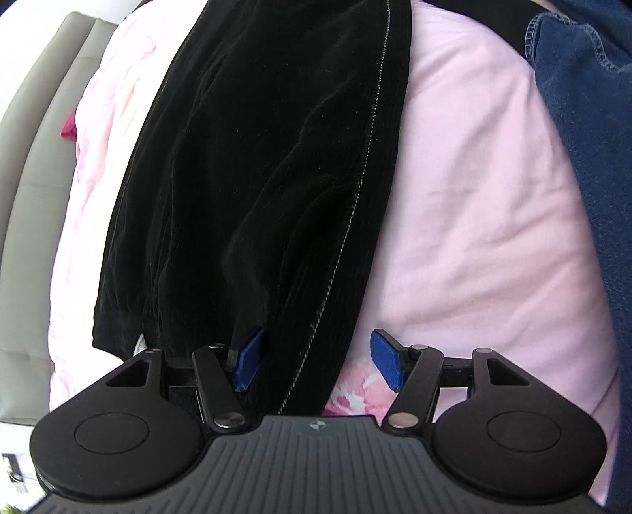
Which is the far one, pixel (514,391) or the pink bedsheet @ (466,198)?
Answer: the pink bedsheet @ (466,198)
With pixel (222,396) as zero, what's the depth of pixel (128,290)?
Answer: 219 mm
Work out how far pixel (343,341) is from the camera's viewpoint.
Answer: 168 mm
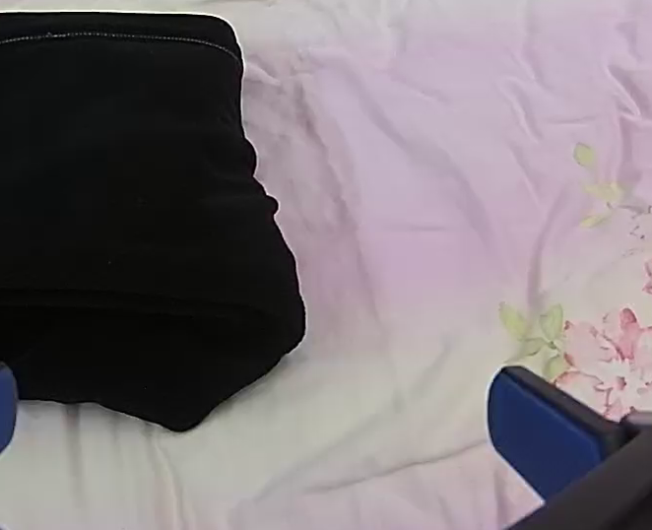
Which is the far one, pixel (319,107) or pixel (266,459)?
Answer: pixel (319,107)
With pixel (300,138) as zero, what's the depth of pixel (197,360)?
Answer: -141 mm
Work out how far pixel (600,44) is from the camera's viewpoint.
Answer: 536 mm
